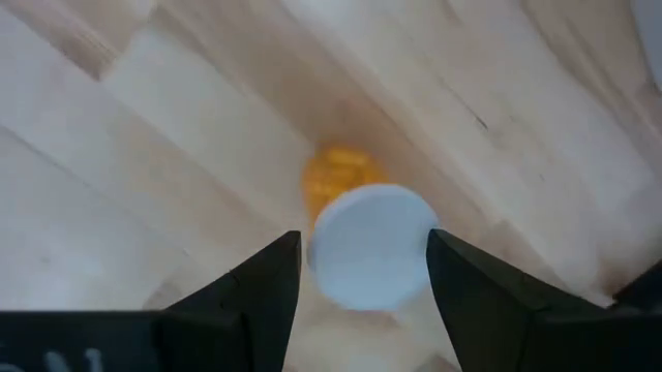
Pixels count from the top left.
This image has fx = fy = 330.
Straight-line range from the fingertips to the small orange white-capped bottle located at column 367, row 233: 0.004 m.
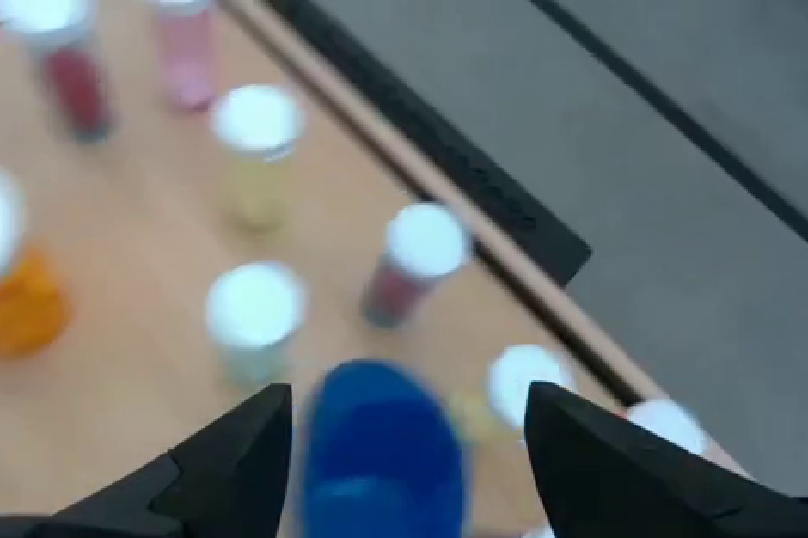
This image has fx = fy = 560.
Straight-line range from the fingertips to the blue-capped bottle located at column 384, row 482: 0.028 m.
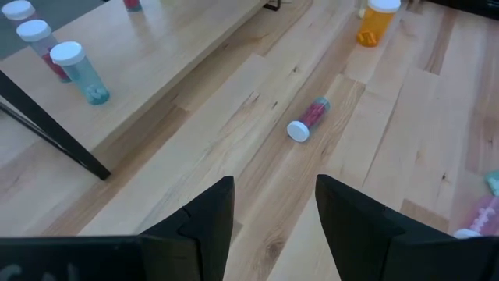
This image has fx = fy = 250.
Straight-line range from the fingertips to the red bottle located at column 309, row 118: 0.210 m.
